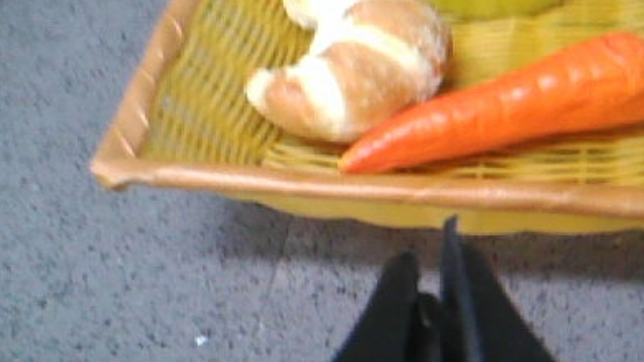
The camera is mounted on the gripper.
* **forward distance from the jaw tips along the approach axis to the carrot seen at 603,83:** 21 cm
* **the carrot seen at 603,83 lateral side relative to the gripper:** right
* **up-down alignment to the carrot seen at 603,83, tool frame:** 4 cm down
